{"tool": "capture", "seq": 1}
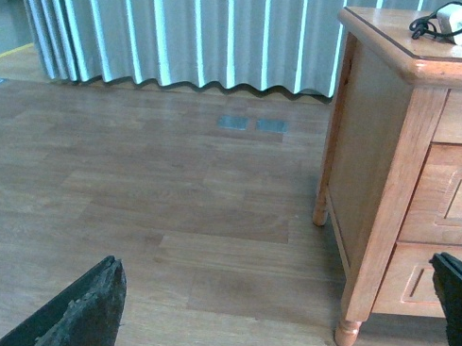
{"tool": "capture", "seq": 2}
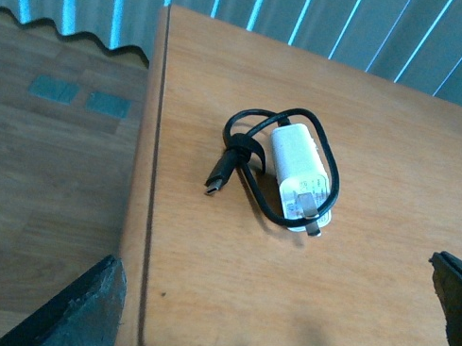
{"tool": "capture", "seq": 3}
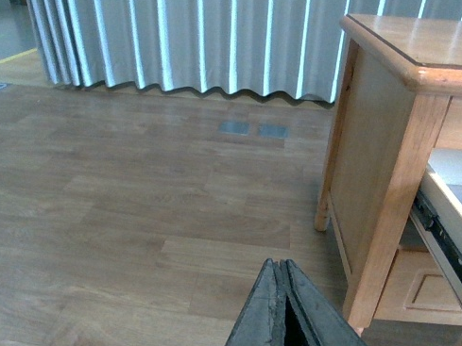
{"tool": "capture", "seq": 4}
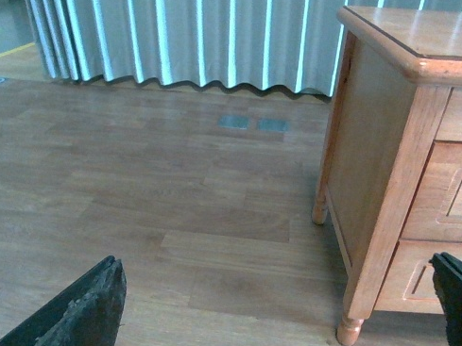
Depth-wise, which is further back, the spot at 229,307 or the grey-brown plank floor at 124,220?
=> The grey-brown plank floor at 124,220
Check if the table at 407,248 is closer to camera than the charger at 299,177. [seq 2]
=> No
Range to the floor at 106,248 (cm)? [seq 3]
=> 90.0 cm
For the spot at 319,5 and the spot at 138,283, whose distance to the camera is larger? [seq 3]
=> The spot at 319,5
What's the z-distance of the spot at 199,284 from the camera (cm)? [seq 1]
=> 79.3 cm
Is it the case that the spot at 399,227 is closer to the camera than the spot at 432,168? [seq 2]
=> Yes
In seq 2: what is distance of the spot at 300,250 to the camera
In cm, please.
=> 18.8 cm
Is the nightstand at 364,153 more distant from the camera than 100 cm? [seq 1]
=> No
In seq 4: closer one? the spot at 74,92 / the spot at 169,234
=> The spot at 169,234
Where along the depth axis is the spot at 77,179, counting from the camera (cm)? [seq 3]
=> 118.7 cm
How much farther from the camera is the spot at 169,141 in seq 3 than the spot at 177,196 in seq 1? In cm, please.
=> 37.7 cm
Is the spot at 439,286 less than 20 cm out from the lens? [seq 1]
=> Yes
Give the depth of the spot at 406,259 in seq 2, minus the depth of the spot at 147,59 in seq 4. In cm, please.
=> -168.0 cm
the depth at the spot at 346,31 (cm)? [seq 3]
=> 67.4 cm
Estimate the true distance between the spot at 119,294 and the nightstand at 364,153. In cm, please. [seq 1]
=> 54.9 cm
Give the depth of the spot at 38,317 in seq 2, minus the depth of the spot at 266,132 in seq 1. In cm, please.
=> -144.8 cm
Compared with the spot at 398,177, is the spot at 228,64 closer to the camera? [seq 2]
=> No
